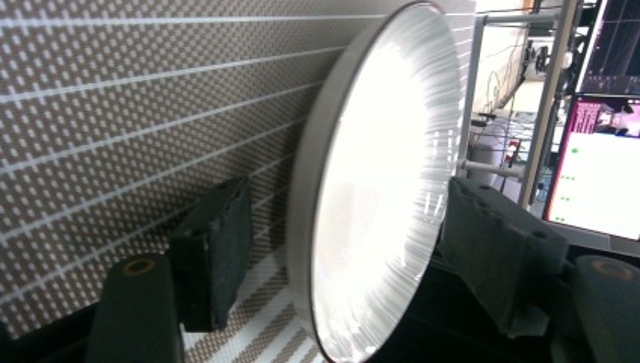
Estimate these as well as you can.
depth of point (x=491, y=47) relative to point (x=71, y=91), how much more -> 2.18 m.
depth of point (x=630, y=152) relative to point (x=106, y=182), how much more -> 1.42 m.
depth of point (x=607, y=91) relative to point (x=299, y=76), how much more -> 1.39 m.
